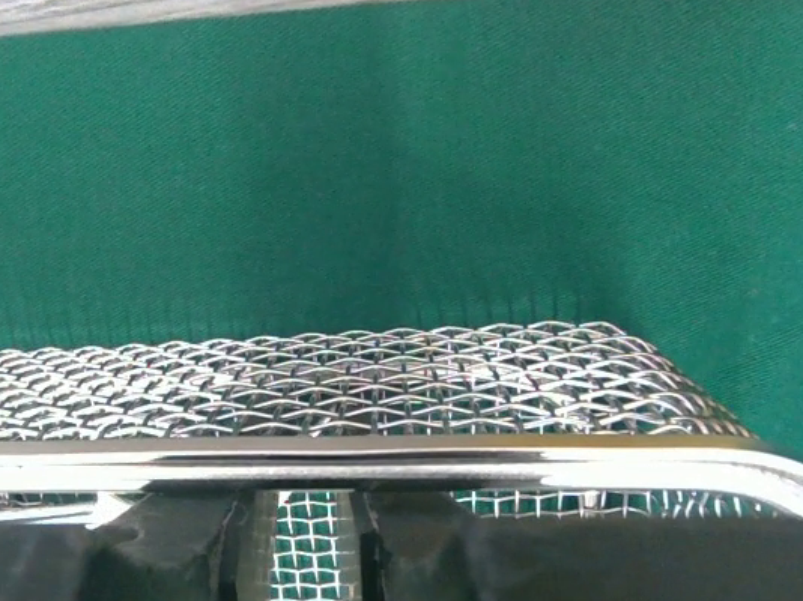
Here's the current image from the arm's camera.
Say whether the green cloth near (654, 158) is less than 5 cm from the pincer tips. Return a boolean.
False
